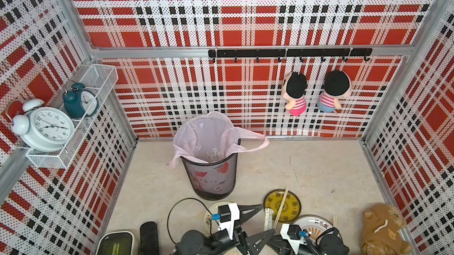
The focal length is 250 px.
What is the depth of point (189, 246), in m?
0.568
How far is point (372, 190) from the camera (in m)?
1.038
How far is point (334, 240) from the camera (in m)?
0.622
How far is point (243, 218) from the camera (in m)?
0.689
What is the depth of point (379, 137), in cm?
117.5
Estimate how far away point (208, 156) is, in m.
1.068
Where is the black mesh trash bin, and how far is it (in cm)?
(210, 180), 88.8 cm
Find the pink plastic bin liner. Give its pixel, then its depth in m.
(212, 136), 0.960 m
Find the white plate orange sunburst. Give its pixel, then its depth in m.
(314, 225), 0.934 m
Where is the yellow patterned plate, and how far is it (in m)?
(291, 210), 0.983 m
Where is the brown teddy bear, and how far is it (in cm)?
(382, 244), 79.6 cm
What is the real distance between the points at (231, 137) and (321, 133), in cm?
60.6
